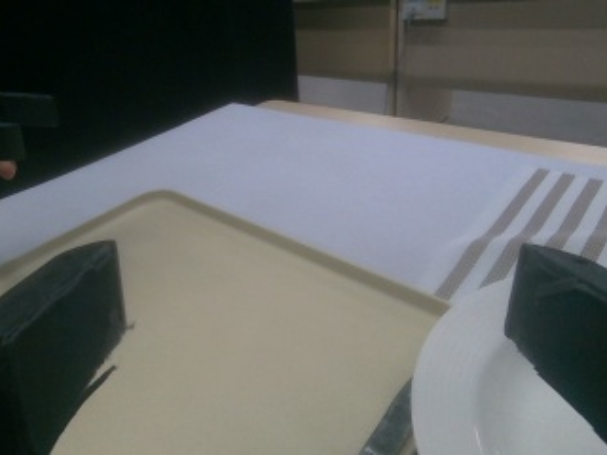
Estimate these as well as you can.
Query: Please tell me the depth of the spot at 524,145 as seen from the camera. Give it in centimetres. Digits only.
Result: 53
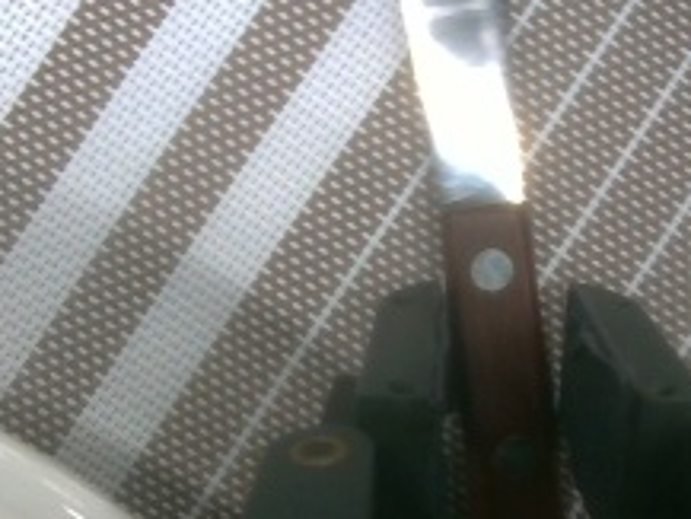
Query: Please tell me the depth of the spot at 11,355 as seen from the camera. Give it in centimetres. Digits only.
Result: 12
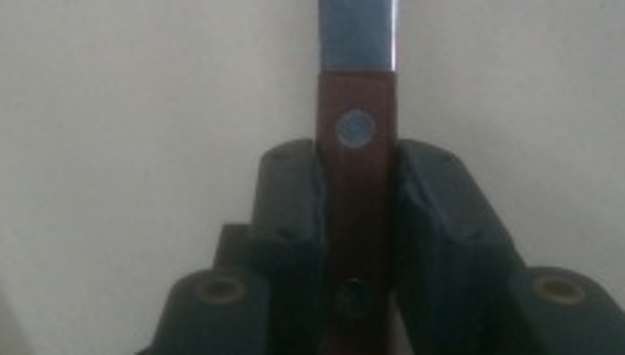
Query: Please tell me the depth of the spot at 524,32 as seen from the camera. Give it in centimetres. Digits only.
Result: 13
